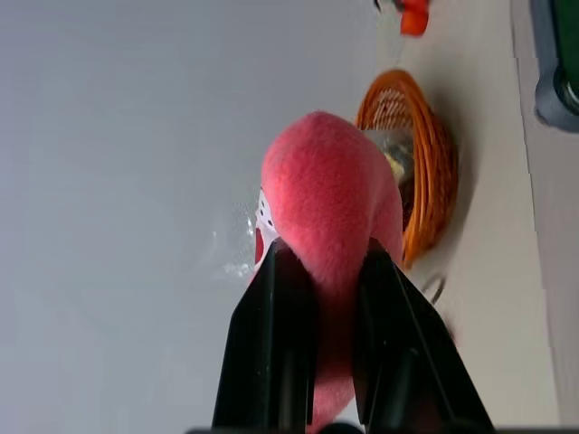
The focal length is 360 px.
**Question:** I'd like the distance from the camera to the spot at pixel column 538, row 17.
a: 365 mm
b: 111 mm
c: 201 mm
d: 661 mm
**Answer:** c: 201 mm

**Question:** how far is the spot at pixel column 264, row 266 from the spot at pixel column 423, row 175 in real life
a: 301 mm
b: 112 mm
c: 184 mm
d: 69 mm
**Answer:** a: 301 mm

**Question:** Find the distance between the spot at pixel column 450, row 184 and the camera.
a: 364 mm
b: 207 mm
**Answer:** a: 364 mm

